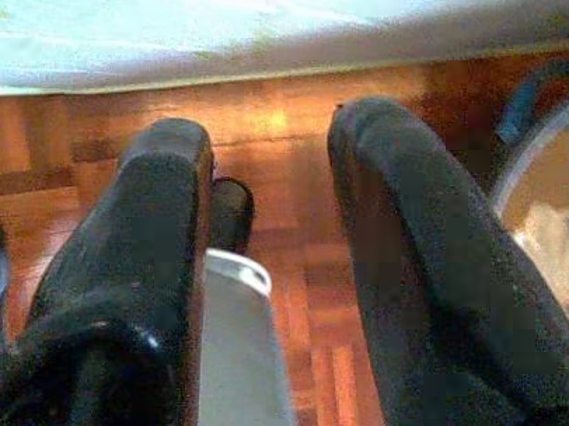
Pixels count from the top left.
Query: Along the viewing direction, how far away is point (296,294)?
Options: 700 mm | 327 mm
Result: 700 mm
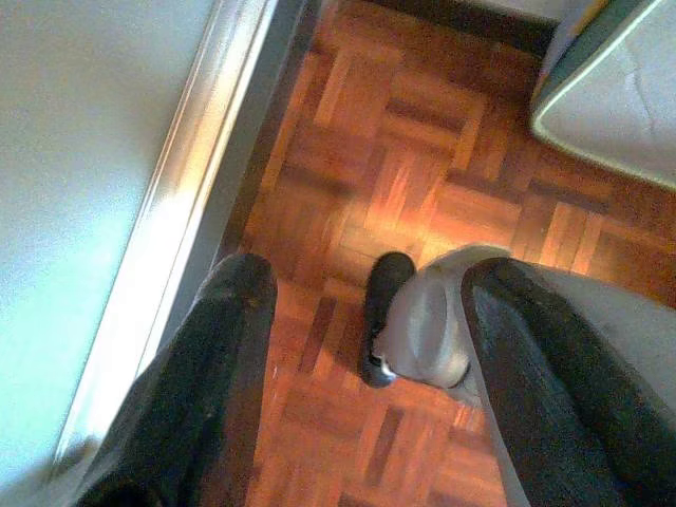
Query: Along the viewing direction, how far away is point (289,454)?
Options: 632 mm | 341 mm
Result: 632 mm
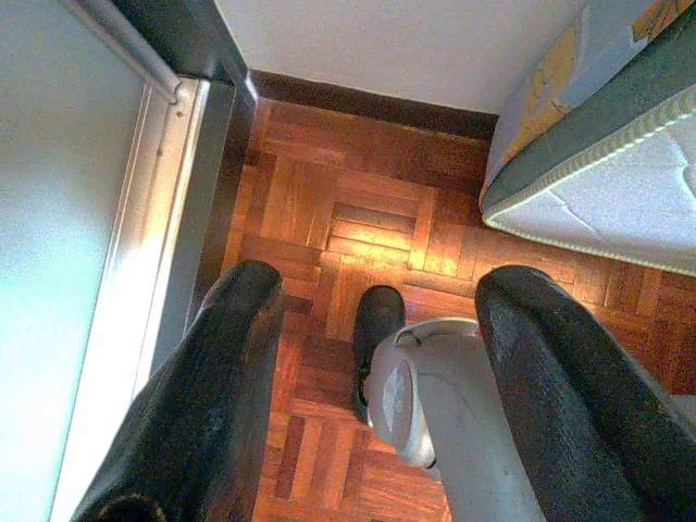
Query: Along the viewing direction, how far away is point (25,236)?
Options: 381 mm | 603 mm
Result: 381 mm
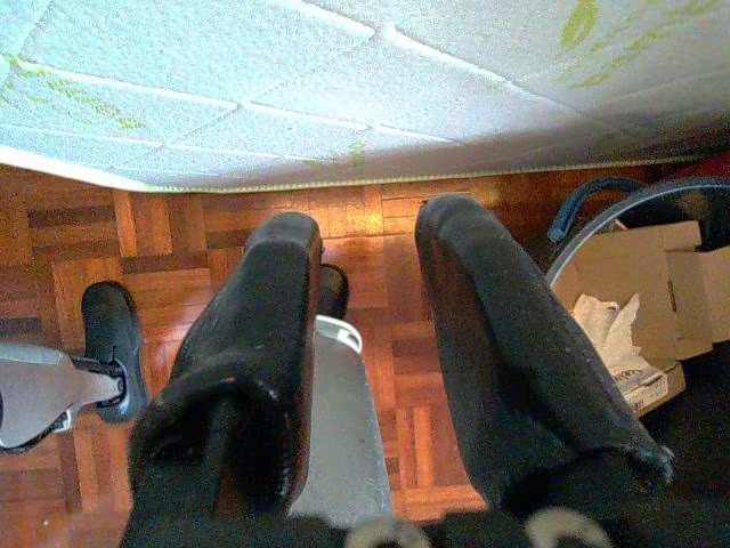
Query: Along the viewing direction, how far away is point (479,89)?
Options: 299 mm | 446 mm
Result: 299 mm
